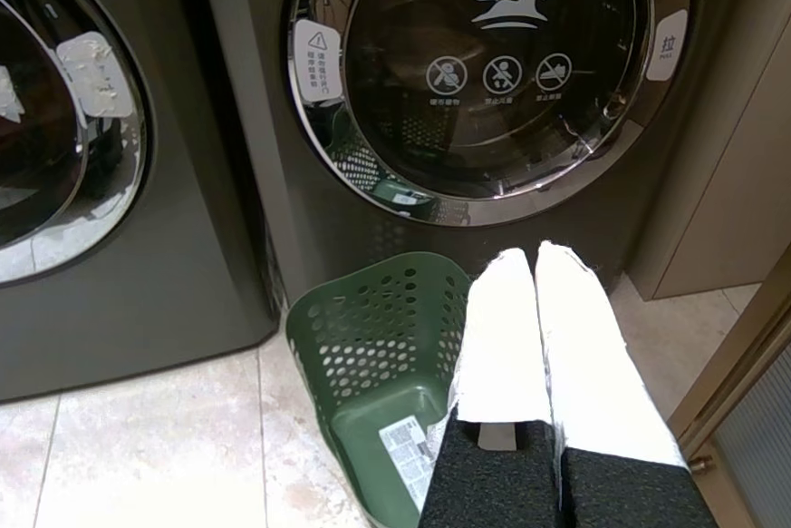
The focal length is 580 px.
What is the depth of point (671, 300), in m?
1.221
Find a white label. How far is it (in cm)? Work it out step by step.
Position in the image: (89, 62)
Opposite edges: (73, 89), (121, 66)
Apparent size = sqrt((121 - 73)**2 + (89 - 66)**2) = 53 px
Real size ~ 6.2 cm
Distance from the camera = focal length * real size / apparent size = 580 * 6.2 / 53 = 67.8 cm
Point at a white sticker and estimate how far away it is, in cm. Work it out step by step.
Position in the image: (314, 36)
Opposite edges: (315, 23), (319, 101)
Apparent size = sqrt((319 - 315)**2 + (101 - 23)**2) = 78 px
Real size ~ 9.1 cm
Distance from the camera = focal length * real size / apparent size = 580 * 9.1 / 78 = 67.7 cm
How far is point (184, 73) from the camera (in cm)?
69.4
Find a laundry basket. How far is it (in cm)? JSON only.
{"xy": [375, 322], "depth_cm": 93.6}
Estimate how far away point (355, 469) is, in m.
0.974
